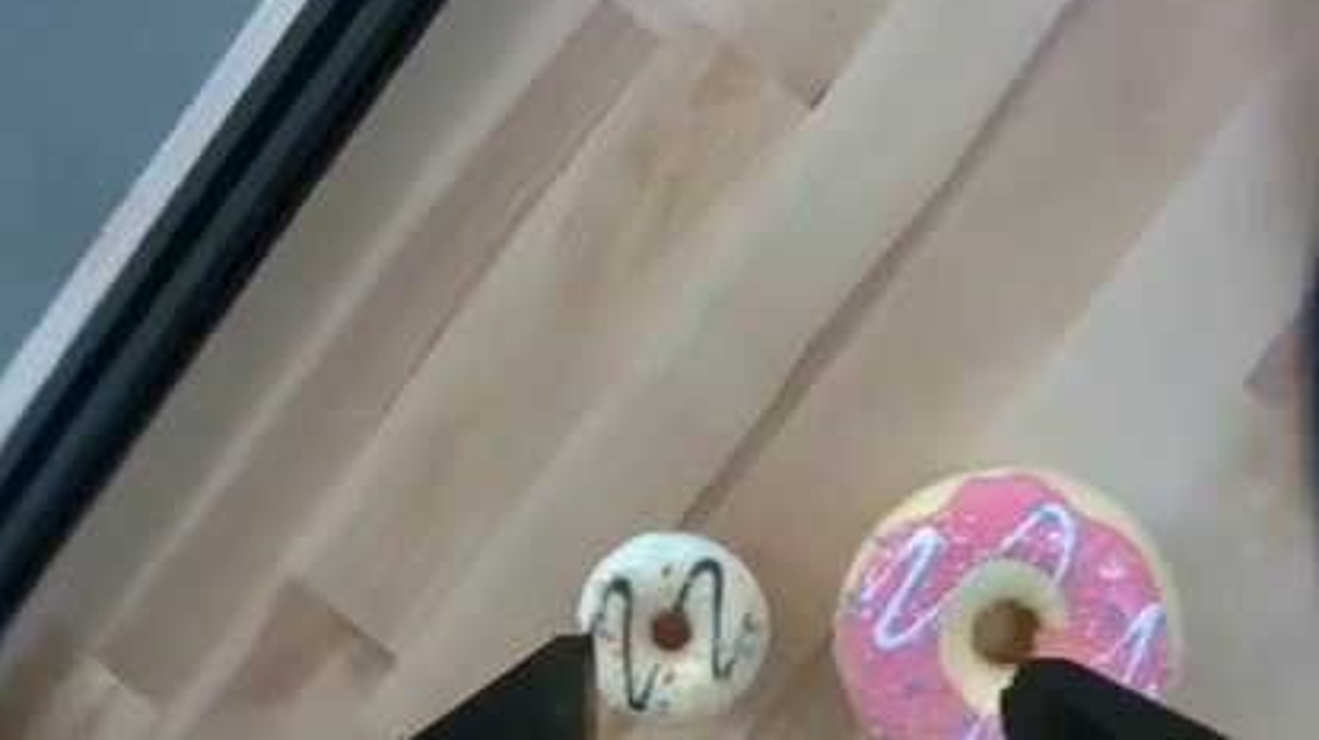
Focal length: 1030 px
How wide is the pale donut at (678, 671) where the fingers would close on it?
A. 46 mm B. 78 mm C. 133 mm
A
If I'm looking through this camera, how far away is the pink donut at (1009, 557)?
A. 242 mm B. 376 mm C. 156 mm
A
